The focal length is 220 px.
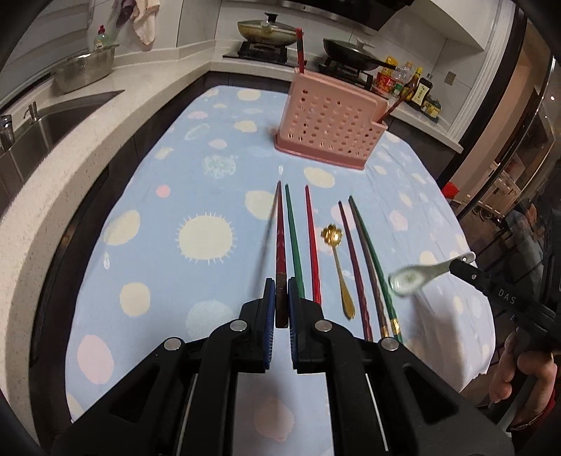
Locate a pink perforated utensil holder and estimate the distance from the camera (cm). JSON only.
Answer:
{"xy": [331, 131], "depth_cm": 33.0}

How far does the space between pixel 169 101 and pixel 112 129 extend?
22.7cm

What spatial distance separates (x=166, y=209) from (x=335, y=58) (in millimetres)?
1067

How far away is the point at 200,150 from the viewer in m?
0.310

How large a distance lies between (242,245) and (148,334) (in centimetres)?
13.6

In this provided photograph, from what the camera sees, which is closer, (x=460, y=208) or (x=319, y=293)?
(x=319, y=293)

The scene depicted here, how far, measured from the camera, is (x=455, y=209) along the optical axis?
2017mm

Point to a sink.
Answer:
[52,122]

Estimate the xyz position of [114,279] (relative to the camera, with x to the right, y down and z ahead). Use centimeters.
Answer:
(-16.8, 5.2, 16.6)

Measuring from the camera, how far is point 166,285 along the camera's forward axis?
0.182 m

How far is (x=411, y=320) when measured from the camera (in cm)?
21.9

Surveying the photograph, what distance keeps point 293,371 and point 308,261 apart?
12.1cm

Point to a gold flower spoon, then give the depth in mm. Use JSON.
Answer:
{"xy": [338, 270], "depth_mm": 242}

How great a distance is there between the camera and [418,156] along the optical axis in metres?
0.923

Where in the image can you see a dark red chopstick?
(280,239)

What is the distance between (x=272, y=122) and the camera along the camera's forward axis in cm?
42.5

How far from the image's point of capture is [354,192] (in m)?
0.341

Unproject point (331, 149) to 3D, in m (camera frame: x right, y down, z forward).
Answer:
(0.089, -0.139, 0.360)

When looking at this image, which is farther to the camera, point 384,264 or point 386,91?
point 386,91

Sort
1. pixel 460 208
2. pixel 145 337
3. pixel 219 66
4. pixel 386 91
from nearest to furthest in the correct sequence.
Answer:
pixel 145 337, pixel 219 66, pixel 386 91, pixel 460 208

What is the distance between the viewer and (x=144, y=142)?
35.3cm
